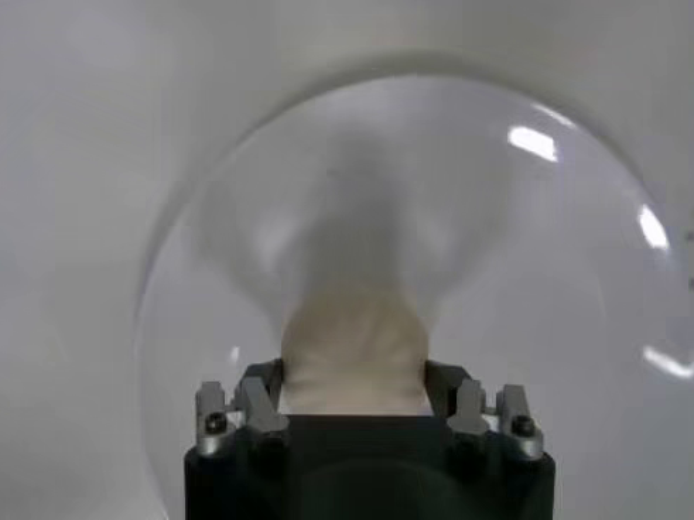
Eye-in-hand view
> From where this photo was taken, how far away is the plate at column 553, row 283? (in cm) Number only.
27.9
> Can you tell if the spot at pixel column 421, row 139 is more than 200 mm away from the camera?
Yep.
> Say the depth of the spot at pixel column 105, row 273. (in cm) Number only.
25.2
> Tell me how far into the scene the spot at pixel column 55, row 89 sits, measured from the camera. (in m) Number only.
0.245
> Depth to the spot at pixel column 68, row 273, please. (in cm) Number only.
25.0
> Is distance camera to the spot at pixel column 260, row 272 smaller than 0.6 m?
Yep.
